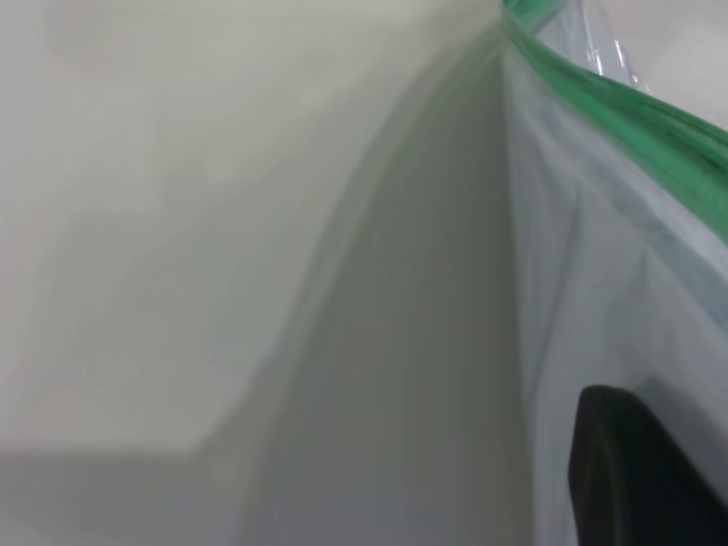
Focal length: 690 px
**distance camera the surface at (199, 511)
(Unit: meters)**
Approx. 0.206 m.

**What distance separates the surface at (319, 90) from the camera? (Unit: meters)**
Approx. 0.272 m.

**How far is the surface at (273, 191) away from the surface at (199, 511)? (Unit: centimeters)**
Approx. 11.0 cm.

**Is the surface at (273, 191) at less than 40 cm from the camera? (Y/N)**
Y.

